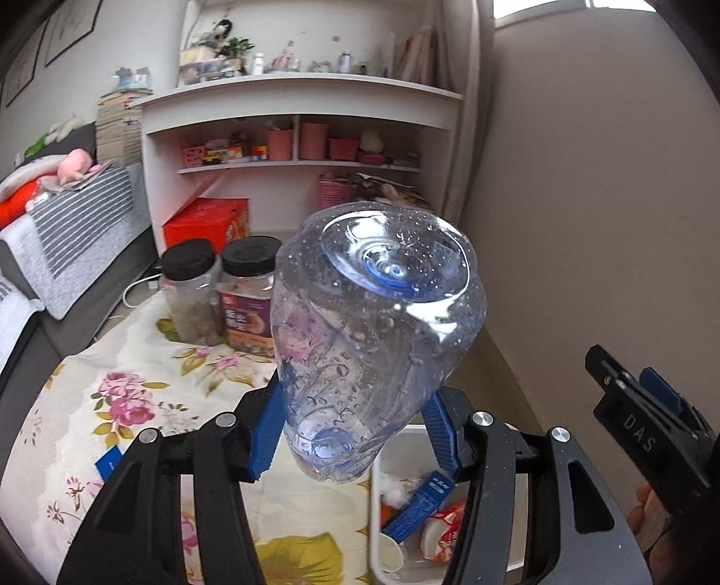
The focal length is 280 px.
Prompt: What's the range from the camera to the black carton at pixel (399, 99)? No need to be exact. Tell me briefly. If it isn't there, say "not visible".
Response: not visible

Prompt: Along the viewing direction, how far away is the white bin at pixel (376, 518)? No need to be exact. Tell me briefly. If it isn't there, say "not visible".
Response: Estimated at 23 centimeters.

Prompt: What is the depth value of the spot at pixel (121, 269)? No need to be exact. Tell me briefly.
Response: Its depth is about 80 centimeters.

